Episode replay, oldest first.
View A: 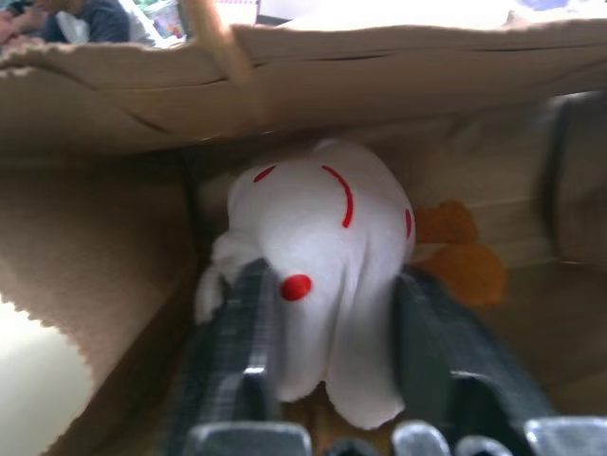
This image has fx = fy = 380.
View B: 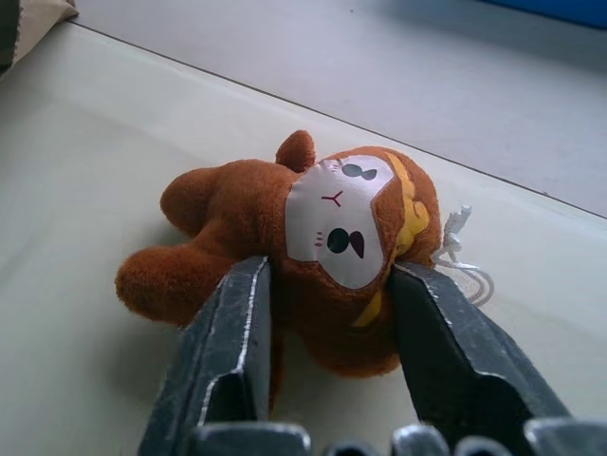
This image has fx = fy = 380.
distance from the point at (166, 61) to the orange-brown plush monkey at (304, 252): 14.4cm
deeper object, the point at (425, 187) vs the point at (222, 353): The point at (425, 187)
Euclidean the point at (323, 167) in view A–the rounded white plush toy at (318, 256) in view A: 2.7cm
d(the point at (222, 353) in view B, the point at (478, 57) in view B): 19.7cm
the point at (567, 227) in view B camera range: 13.2cm
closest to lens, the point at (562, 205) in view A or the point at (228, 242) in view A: The point at (228, 242) in view A
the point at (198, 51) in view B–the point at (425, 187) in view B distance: 14.4cm
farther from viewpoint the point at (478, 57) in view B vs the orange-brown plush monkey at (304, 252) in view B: The point at (478, 57) in view B
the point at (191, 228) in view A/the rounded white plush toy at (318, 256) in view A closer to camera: The rounded white plush toy at (318, 256) in view A
